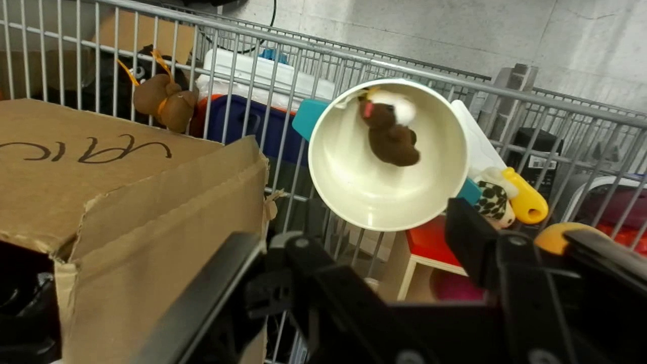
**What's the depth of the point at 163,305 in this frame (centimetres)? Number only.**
25.6

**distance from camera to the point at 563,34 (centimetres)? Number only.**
92.7

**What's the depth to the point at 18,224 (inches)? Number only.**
7.6

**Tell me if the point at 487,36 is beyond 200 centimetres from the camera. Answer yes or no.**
no

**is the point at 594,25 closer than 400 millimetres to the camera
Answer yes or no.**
no

